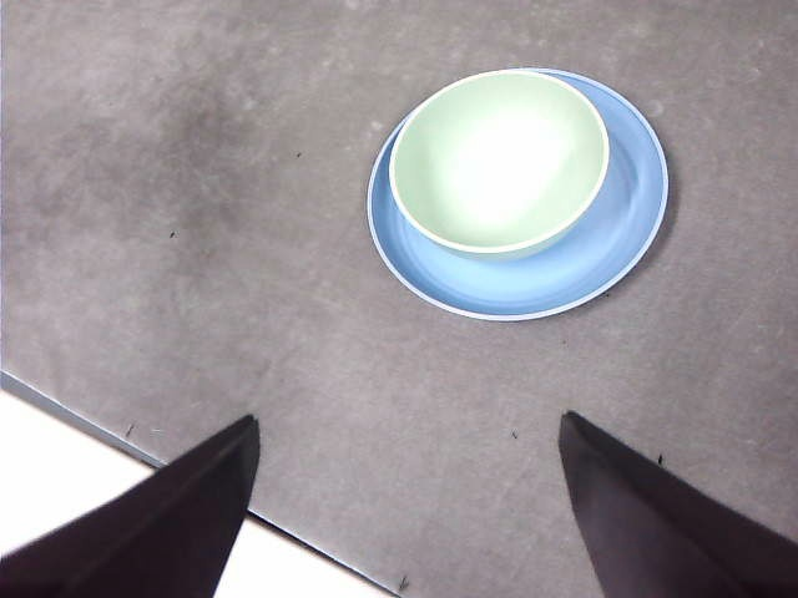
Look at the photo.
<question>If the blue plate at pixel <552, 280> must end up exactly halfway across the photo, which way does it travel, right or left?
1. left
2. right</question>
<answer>1</answer>
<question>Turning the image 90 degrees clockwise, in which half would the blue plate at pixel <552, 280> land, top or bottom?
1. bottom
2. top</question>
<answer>1</answer>
